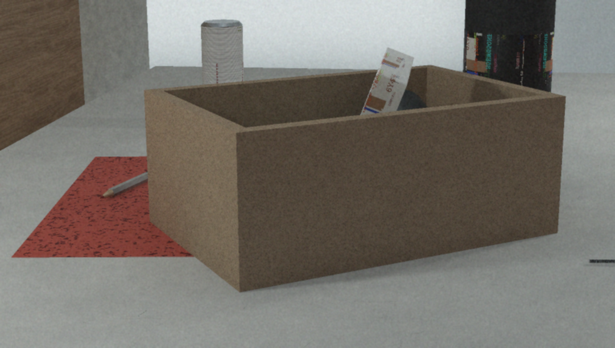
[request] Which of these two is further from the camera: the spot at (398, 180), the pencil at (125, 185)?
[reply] The pencil at (125, 185), it's more distant.
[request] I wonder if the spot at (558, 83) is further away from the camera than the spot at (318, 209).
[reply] Yes.
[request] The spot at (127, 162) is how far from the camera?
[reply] About 114.5 centimetres.
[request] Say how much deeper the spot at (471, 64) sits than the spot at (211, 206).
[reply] Around 22.7 centimetres, I think.
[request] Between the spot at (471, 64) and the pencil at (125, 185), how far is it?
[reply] Straight line: 36.1 centimetres.
